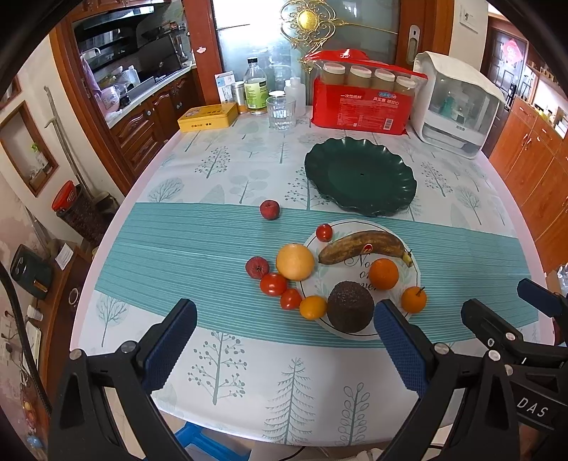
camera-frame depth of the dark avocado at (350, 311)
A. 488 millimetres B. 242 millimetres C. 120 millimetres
B. 242 millimetres
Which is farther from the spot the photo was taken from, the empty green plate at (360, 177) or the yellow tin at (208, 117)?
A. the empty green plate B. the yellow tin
B. the yellow tin
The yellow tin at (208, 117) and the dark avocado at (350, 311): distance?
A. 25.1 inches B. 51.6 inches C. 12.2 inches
A. 25.1 inches
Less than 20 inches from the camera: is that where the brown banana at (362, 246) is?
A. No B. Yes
B. Yes
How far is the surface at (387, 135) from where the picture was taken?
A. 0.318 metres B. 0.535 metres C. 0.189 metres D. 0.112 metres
B. 0.535 metres
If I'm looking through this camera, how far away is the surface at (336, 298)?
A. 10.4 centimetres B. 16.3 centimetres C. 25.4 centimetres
C. 25.4 centimetres
